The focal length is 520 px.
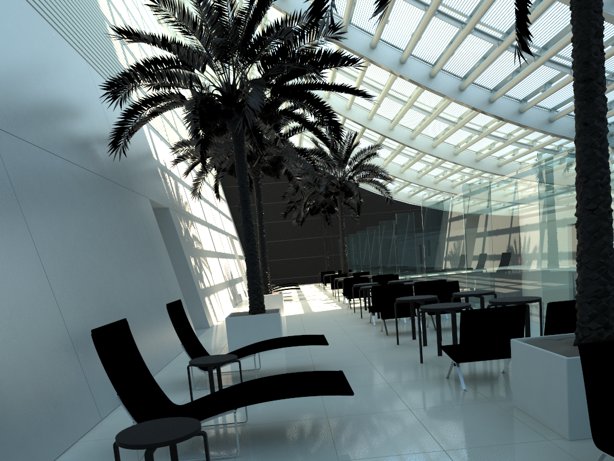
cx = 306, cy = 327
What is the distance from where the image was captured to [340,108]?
69.4ft

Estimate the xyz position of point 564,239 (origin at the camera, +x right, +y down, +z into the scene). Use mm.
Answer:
(3284, -1130, 6666)

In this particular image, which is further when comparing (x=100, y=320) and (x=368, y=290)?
(x=368, y=290)

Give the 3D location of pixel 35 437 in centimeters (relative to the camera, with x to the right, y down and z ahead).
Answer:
(-229, 92, 441)

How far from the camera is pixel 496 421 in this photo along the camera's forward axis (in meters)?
4.59

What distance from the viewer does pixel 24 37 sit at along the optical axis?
7121 mm

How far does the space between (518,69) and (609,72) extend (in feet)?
7.23

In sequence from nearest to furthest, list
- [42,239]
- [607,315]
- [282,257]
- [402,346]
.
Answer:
[607,315] → [42,239] → [402,346] → [282,257]

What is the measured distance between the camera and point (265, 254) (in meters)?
15.7

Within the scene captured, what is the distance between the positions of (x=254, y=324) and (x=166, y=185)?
6627 millimetres

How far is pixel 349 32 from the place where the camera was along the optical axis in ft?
49.4

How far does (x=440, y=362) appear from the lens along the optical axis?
7.19m

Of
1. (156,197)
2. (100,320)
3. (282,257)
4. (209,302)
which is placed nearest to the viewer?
(100,320)

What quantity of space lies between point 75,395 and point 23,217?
1938 mm

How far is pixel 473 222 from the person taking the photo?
9423mm

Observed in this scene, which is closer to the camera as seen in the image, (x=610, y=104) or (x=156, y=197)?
(x=156, y=197)

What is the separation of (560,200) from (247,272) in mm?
5523

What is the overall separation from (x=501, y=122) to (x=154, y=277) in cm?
1271

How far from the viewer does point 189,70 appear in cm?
922

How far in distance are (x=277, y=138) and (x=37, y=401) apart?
897cm

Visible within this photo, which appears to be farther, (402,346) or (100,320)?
(402,346)

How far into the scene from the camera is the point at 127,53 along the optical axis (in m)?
14.7

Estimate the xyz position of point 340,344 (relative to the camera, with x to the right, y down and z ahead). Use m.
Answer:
(0.60, 0.29, 9.43)
